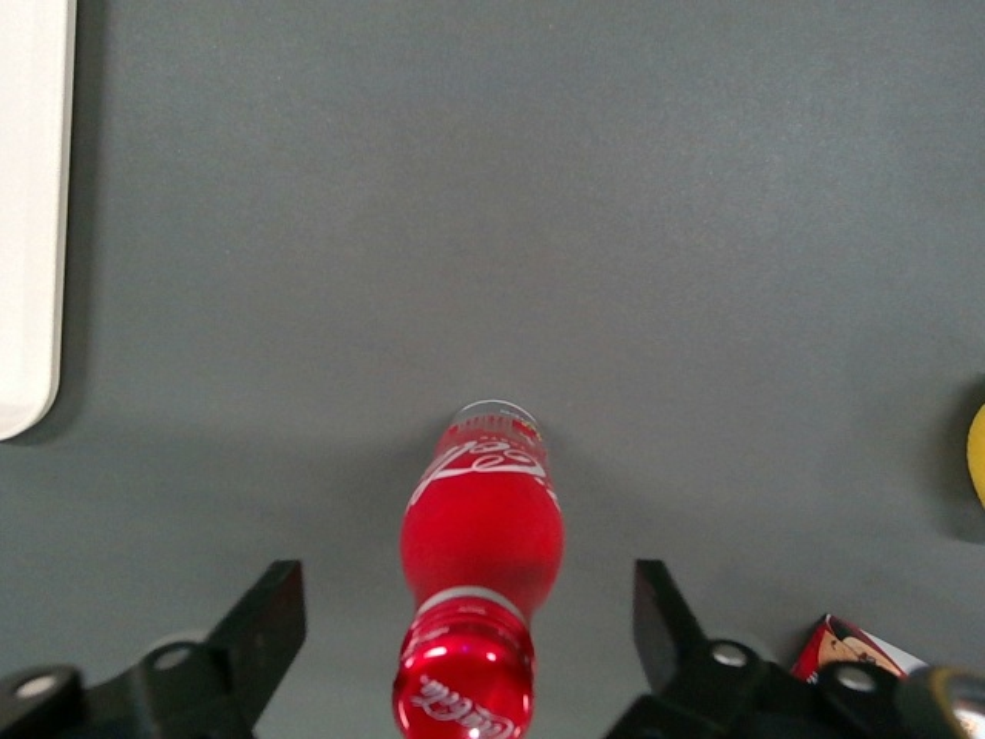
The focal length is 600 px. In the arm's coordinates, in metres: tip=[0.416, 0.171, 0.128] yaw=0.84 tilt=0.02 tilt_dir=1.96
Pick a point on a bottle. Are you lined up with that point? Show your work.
Bottle: pixel (484, 531)
Where the gripper would land: (462, 574)
Offset right in the picture ~ 0.005 m
Offset up in the picture ~ 0.006 m
Picture right, in the arm's axes = (cos(yaw), sin(yaw)) = (cos(0.84), sin(0.84)) = (0.667, 0.745)
Picture up, in the arm's axes = (-sin(yaw), cos(yaw)) = (-0.745, 0.667)
Move = offset right * picture right + offset up * picture up = 0.005 * (0.667, 0.745) + 0.006 * (-0.745, 0.667) = (-0.001, 0.008) m
Target = tip + move = (0.416, 0.171) + (-0.001, 0.008) = (0.415, 0.179) m
Length of the move = sqrt((-0.001)**2 + 0.008**2) = 0.008 m
Lined up (within 0.02 m)? 0.008 < 0.02, so yes
